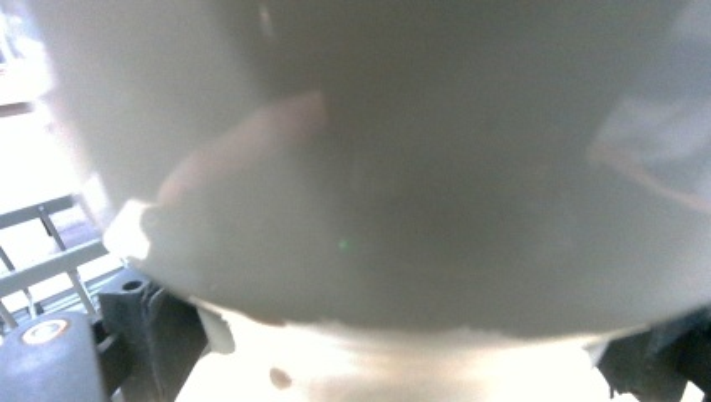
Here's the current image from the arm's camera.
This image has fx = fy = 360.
[request] Out of point <188, 350> and point <88, 243>, which one is the farther away?
a) point <188, 350>
b) point <88, 243>
[reply] b) point <88, 243>
[request] depth of point <150, 345>
a) 18.5 centimeters
b) 4.4 centimeters
c) 7.1 centimeters
d) 11.5 centimeters
[reply] c) 7.1 centimeters
[request] Distance from point <188, 350> to point <146, 317>?
[reply] 1.8 centimeters.
[request] From this vantage point, how far off is point <146, 317>?
a) 0.7 centimeters
b) 7.0 centimeters
c) 3.3 centimeters
d) 1.5 centimeters
[reply] b) 7.0 centimeters
[request] Quick one: depth of point <138, 364>?
a) 3.7 centimeters
b) 7.2 centimeters
c) 1.9 centimeters
d) 1.0 centimeters
[reply] b) 7.2 centimeters
[request] How long would a straight line from point <88, 243> to point <138, 364> be?
a) 13.1 centimeters
b) 28.7 centimeters
[reply] a) 13.1 centimeters
[request] What's the camera depth reading for point <114, 304>?
a) 7.0 centimeters
b) 26.1 centimeters
c) 13.5 centimeters
d) 3.6 centimeters
[reply] a) 7.0 centimeters
[request] Measure the straight-line distance from point <114, 304> to point <195, 325>.
[reply] 2.1 centimeters.
